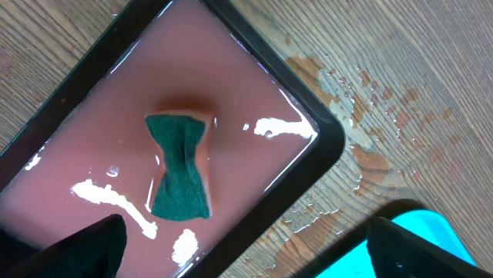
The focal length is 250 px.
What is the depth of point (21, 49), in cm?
19.4
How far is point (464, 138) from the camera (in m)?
0.260
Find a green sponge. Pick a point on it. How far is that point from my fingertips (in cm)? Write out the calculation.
Where the fingertips would meet: pixel (244, 228), depth ≈ 9.5 cm
Green sponge: pixel (177, 130), depth ≈ 19.1 cm
Forward = object depth - fingertip depth = 19.1 - 9.5 = 9.6 cm
Right of the fingertips ≈ -5.2 cm
Down from the fingertips ≈ -4.1 cm
Total distance = √(forward² + right² + down²) = √(9.6² + (-5.2)² + (-4.1)²) = 11.7 cm
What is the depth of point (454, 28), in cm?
23.1
